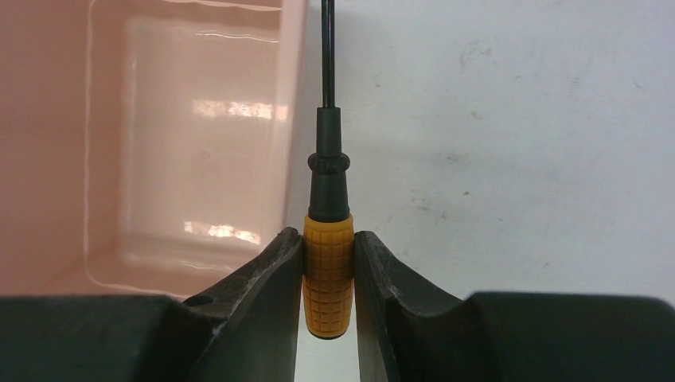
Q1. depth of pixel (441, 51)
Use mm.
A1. Approximately 313 mm.

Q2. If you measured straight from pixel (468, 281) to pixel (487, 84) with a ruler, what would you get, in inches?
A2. Approximately 7.4 in.

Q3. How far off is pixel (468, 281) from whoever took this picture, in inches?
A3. Approximately 13.4 in.

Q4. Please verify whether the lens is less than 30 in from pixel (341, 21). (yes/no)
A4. Yes.

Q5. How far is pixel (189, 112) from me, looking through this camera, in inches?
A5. Approximately 13.0 in.

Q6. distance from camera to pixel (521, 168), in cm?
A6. Approximately 32.3 cm.

